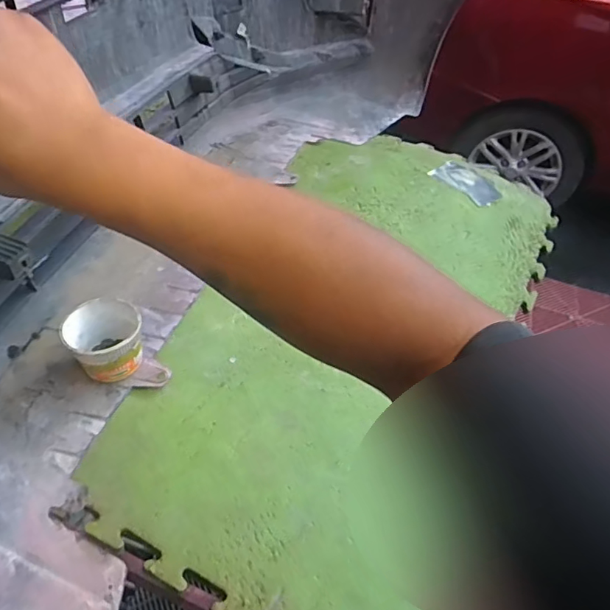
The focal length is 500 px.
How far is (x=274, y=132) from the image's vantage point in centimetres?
112.8

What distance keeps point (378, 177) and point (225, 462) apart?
677mm

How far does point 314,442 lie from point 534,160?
7.185ft

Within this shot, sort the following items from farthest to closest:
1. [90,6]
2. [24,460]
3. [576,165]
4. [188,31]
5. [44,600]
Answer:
[576,165] → [188,31] → [90,6] → [24,460] → [44,600]

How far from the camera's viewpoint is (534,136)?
2.294 m

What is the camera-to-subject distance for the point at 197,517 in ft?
1.837

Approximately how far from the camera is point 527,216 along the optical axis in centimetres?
107.1

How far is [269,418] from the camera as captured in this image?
67.9 centimetres

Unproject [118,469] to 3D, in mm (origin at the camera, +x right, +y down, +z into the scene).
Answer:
(-218, 193, 585)

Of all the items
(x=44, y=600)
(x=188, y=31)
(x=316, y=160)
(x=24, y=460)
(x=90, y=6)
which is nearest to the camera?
(x=44, y=600)

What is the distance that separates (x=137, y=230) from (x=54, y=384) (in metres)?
0.463

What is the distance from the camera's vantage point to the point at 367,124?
1218 millimetres

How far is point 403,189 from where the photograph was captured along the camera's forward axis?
3.333ft

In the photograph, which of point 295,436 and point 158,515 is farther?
point 295,436

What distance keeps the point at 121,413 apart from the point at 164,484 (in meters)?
0.115

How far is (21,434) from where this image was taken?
23.86 inches

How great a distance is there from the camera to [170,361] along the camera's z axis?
70.2 cm

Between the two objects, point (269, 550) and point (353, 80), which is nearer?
point (269, 550)

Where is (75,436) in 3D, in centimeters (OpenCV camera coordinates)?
(-28.0, 16.1, 60.8)

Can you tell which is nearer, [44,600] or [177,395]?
[44,600]

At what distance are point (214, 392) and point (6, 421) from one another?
25.5cm

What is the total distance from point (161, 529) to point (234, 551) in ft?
0.273

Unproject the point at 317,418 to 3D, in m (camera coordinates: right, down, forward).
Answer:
(0.017, 0.157, 0.692)
